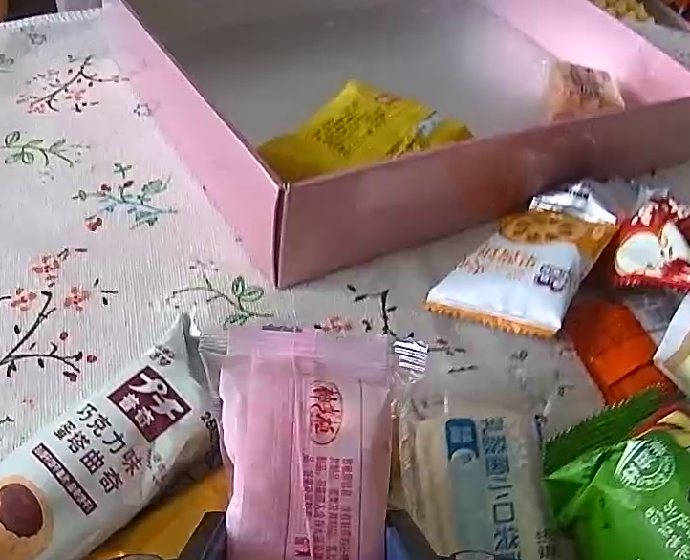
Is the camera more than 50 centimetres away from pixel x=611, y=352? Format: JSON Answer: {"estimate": false}
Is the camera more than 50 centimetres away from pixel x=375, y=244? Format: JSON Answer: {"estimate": false}
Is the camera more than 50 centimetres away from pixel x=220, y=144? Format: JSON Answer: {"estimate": false}
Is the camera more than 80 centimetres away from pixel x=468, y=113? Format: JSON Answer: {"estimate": false}
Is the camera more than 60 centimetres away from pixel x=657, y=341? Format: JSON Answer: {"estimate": false}
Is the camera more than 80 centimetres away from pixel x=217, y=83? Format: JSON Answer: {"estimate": false}
